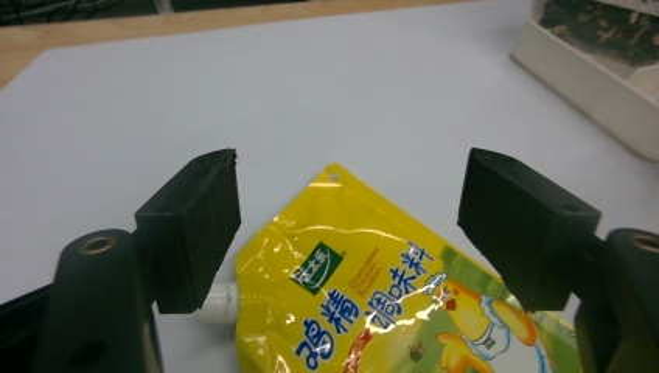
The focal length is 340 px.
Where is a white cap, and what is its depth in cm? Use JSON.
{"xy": [218, 313], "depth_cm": 17.3}
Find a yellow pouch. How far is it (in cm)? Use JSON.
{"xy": [367, 299], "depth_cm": 20.2}
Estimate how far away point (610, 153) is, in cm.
35.4
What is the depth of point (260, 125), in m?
0.284
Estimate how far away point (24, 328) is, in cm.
6.1
